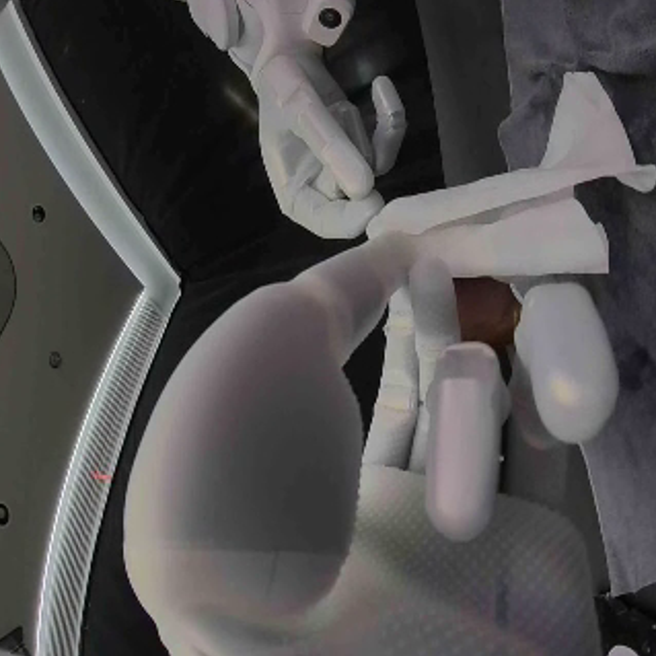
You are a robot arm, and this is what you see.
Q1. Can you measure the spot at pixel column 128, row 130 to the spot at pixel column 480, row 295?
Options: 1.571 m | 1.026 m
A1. 1.571 m

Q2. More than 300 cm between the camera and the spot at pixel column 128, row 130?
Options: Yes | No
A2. No

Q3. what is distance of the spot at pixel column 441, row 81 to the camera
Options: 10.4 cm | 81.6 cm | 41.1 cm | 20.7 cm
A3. 41.1 cm

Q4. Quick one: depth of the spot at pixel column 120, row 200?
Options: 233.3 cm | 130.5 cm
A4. 130.5 cm

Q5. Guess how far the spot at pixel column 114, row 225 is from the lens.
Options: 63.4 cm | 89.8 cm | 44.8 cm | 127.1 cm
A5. 127.1 cm

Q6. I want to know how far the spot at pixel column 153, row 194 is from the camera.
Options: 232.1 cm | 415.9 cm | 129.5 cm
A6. 129.5 cm

